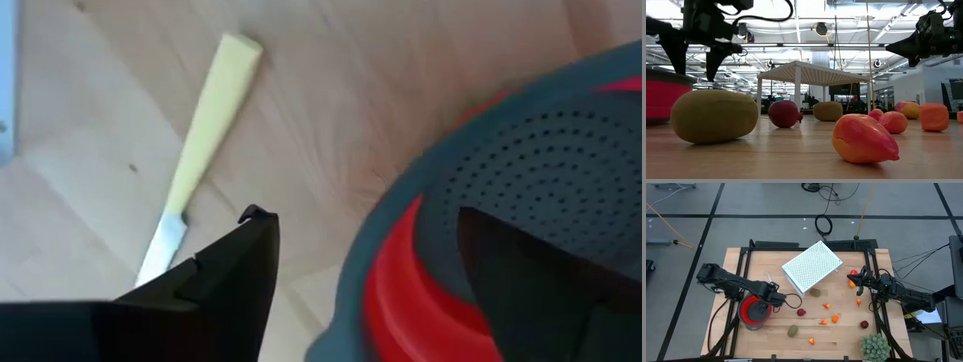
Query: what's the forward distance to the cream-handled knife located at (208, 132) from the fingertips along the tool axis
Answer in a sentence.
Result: The remaining forward travel before the fingers are even with the cream-handled knife located at (208, 132) is 9 cm.
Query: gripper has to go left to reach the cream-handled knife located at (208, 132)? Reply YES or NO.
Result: YES
